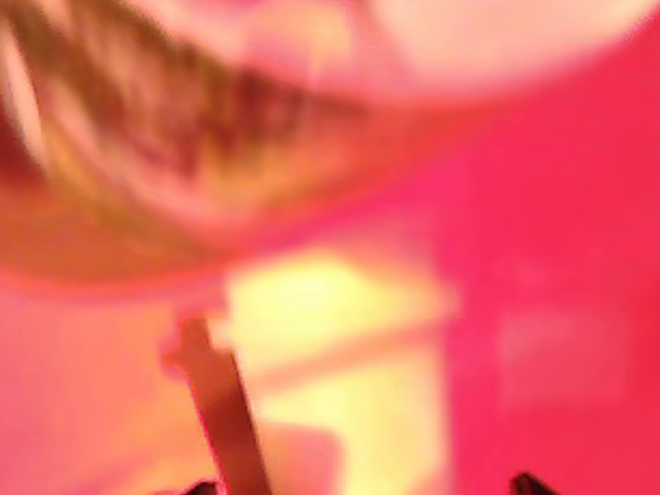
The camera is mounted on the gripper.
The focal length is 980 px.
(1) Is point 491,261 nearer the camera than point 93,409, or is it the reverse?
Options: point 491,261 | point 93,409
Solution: point 93,409
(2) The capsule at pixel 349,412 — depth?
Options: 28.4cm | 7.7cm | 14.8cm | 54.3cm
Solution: 14.8cm
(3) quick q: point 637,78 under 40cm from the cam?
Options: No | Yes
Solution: Yes
